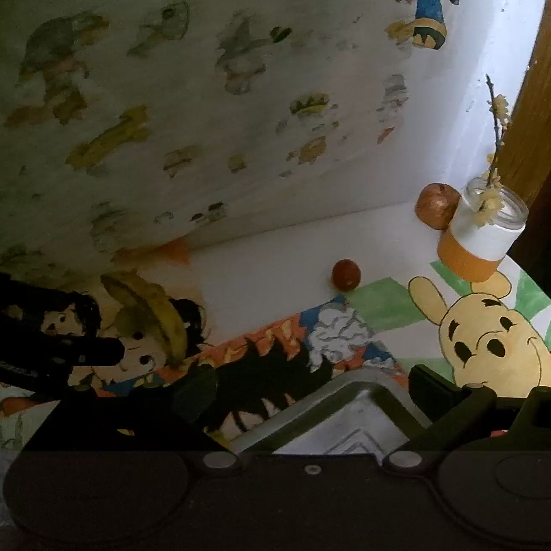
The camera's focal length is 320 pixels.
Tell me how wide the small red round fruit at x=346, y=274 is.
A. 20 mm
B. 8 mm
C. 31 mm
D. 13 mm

C

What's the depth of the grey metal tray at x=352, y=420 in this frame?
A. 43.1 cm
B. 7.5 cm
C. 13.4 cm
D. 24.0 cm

D

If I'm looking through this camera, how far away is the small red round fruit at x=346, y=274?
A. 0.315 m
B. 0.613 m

A

